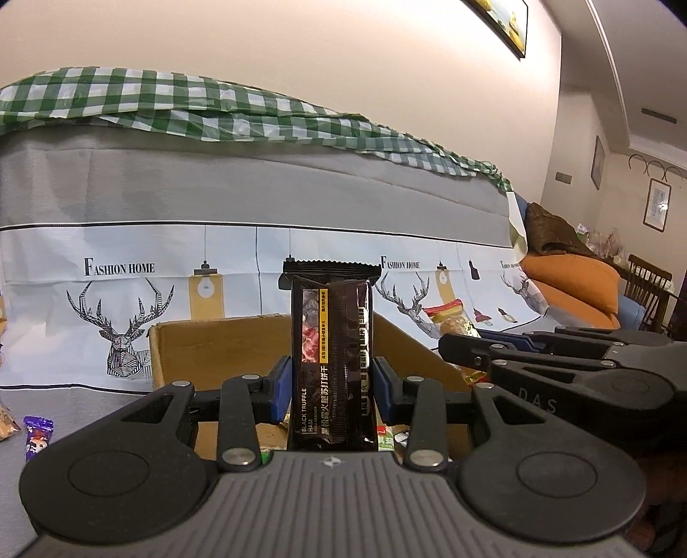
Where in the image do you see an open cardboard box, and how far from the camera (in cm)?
(206, 343), 31.8 cm

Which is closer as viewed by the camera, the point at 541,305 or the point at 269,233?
the point at 269,233

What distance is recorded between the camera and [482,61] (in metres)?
1.01

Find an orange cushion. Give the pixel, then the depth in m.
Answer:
(576, 283), 1.010 m

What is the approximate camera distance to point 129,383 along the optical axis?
0.34m

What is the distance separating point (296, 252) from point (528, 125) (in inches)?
63.05

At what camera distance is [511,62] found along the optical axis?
1.12 metres

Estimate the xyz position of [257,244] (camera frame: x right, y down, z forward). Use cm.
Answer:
(-14.3, -7.9, 58.2)

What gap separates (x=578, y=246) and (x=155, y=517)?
5.402 feet

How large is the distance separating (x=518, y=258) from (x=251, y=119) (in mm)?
1165

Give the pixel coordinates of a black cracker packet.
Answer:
[332, 360]

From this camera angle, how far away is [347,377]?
0.13 metres

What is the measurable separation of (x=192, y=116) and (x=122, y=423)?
0.55 m

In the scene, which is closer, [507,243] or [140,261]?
[140,261]

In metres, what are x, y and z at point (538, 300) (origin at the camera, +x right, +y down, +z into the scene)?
(0.764, 0.051, 1.023)

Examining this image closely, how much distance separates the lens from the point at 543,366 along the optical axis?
0.383ft

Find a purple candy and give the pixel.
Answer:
(36,436)

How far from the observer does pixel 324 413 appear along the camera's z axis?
0.12 metres

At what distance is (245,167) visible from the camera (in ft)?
1.79

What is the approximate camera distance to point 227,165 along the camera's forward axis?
525 millimetres

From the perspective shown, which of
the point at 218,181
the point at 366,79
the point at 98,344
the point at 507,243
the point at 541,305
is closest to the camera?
the point at 98,344
